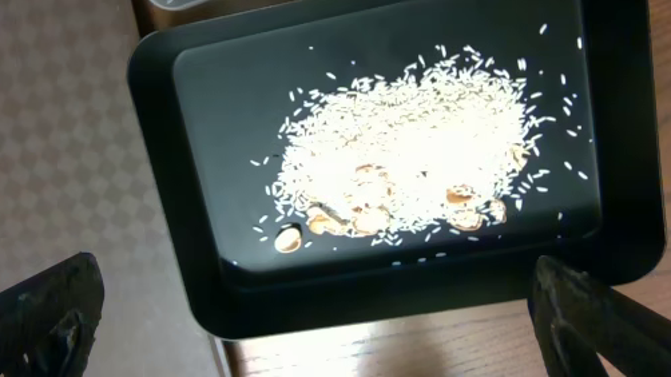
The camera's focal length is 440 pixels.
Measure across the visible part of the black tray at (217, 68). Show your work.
Physical span ≈ 27.3 cm
Opposite edges: (163, 206), (653, 100)
Apparent span = √((653 − 163)² + (206 − 100)²) = 501 px
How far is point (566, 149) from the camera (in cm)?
26.2
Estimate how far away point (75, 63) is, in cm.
27.6
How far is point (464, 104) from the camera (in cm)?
25.9
